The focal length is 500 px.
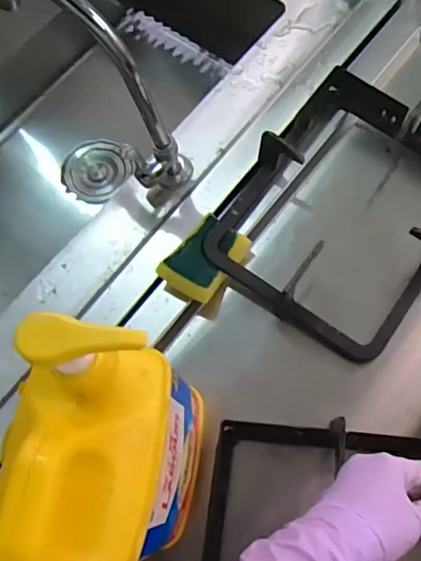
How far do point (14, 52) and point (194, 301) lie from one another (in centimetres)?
66.2

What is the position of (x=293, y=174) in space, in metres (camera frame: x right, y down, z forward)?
(0.103, -0.127, 0.606)

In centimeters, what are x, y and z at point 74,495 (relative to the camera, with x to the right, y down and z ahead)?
(-7.1, 11.6, 27.8)

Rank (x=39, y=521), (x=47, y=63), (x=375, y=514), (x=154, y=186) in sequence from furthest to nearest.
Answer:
1. (x=47, y=63)
2. (x=154, y=186)
3. (x=375, y=514)
4. (x=39, y=521)

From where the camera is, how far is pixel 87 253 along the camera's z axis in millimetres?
606

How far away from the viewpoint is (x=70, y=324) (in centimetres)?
26.6

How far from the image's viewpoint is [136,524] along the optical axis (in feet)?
1.00

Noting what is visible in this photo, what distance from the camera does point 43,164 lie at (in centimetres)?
89.5

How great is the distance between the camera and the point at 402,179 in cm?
61.5

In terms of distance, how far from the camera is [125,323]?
0.55m

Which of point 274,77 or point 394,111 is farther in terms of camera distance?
point 274,77

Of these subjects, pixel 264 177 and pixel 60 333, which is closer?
pixel 60 333

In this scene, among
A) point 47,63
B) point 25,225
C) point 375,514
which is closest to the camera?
point 375,514

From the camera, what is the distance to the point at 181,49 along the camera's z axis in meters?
0.92

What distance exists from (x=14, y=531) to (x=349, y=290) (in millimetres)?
446

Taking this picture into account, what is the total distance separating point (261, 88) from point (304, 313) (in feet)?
1.07

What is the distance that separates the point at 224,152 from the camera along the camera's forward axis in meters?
0.63

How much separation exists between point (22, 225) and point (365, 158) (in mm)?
538

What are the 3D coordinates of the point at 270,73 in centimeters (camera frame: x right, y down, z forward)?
(8.4, -27.4, 67.5)

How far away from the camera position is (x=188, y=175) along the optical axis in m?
0.63

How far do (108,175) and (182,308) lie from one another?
1.315ft

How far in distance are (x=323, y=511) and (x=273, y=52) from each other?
22.94 inches

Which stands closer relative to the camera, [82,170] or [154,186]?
[154,186]
